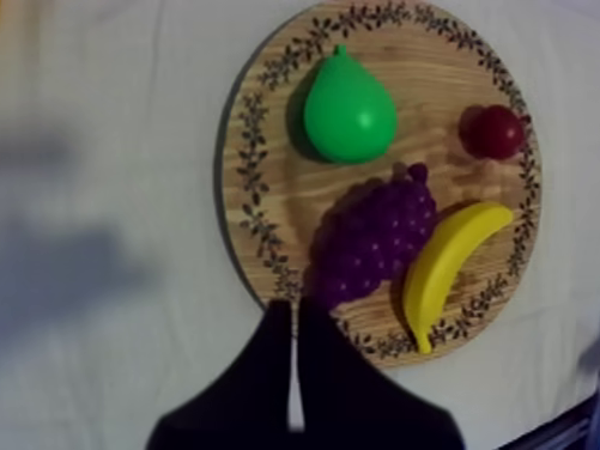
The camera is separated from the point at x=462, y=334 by 42 cm.
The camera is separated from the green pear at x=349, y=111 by 32 cm.
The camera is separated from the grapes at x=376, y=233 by 33 cm.
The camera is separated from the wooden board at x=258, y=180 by 35 cm.
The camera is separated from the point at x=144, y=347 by 33 cm.
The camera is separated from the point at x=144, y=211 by 33 cm.
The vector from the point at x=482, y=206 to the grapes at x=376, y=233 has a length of 13 cm.
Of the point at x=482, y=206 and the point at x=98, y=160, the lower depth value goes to the point at x=98, y=160.
